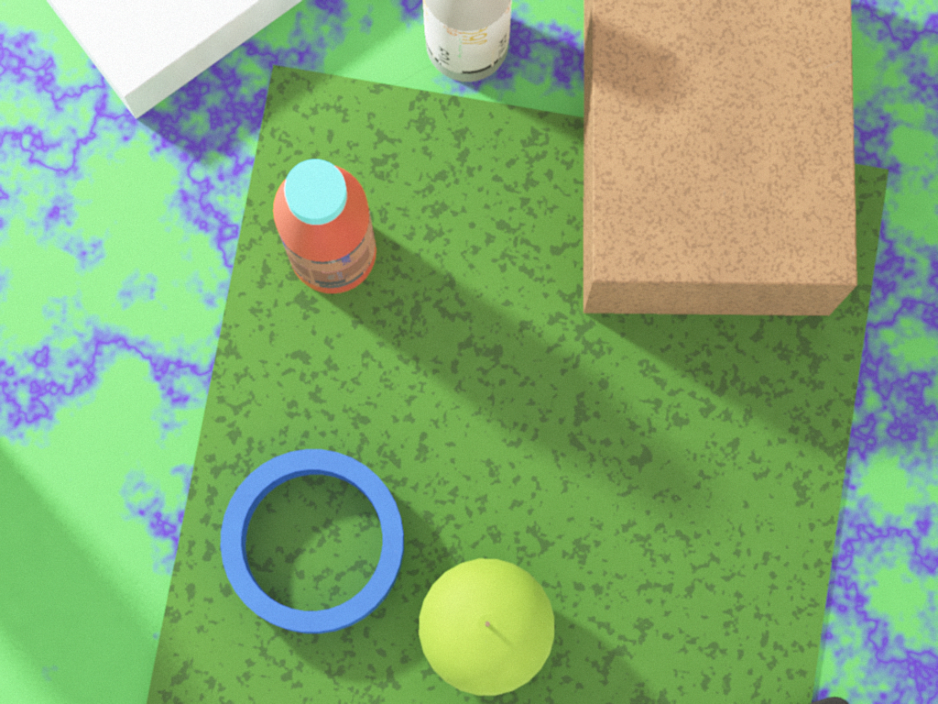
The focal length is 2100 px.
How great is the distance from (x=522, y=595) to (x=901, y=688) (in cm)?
22.0

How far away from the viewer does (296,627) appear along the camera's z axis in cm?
111.1

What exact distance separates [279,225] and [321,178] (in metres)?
0.048

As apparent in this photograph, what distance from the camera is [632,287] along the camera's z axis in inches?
43.02

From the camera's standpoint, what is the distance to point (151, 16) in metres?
1.151

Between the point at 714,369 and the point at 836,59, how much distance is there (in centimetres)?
18.3

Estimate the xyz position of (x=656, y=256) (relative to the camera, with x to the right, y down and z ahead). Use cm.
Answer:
(9.7, -4.9, 108.2)

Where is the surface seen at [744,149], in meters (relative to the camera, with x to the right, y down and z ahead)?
(0.143, -0.105, 1.092)

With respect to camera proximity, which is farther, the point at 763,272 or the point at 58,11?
the point at 58,11

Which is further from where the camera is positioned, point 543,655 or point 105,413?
point 105,413

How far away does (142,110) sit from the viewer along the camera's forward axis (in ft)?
3.869

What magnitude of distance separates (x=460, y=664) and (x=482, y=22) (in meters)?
0.332

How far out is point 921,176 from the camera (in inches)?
46.48

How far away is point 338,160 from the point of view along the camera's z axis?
1.179 metres

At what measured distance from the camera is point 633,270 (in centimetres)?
108.1

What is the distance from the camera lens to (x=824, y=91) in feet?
3.601

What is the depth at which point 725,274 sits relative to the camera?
1081 millimetres

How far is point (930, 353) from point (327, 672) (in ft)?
1.233

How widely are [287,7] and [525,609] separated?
0.371 metres

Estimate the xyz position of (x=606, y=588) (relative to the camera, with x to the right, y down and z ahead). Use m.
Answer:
(0.075, 0.129, 1.139)
